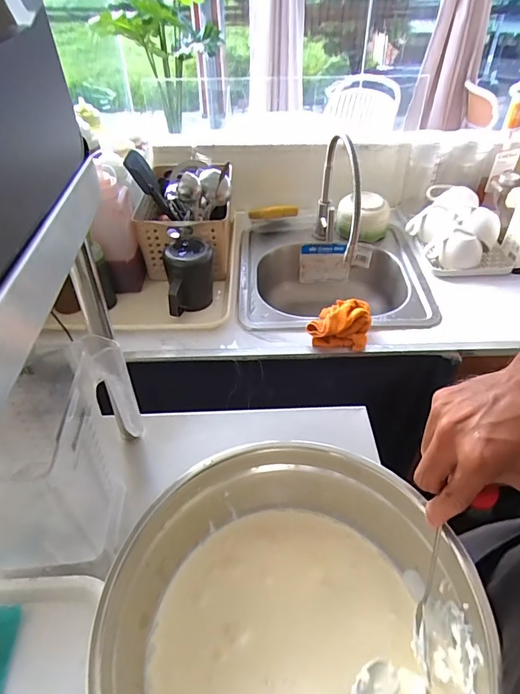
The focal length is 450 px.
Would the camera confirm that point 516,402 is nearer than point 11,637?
Yes

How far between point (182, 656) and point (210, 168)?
73.9 cm

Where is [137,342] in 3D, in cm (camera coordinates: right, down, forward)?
(-20.7, -0.7, 76.1)

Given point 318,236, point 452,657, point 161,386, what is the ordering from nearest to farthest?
1. point 452,657
2. point 161,386
3. point 318,236

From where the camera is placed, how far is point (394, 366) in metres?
0.758

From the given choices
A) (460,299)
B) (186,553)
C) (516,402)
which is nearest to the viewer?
(516,402)

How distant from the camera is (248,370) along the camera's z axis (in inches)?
29.49

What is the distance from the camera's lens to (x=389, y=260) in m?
0.947

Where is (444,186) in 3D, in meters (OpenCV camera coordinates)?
(0.402, -0.349, 0.960)

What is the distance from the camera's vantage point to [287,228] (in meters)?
1.005

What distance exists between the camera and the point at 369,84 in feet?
6.604

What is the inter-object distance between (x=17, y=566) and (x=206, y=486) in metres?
0.204

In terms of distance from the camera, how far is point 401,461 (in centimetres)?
84.4

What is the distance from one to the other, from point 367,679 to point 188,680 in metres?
0.141

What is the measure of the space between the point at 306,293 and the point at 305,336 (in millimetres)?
280

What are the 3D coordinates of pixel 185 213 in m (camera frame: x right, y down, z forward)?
(-0.138, -0.246, 0.824)

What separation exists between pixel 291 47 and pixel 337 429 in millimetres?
2024

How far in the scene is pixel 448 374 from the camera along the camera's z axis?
75.7 cm

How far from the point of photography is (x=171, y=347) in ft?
2.485

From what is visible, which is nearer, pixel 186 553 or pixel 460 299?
pixel 186 553

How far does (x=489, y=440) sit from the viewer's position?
0.967 ft

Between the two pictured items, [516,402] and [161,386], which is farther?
[161,386]

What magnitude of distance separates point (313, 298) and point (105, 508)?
0.684 m
